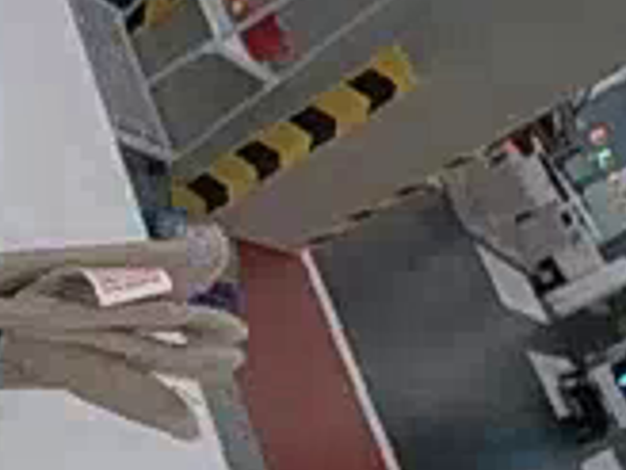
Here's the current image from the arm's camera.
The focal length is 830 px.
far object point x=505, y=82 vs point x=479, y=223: point x=479, y=223
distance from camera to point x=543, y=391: 6.30 m
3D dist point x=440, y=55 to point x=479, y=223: 5.11 m
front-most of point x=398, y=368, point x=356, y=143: point x=356, y=143
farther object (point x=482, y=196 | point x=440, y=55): point x=482, y=196
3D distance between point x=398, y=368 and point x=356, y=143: 1.57 m
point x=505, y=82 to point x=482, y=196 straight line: 4.83 m
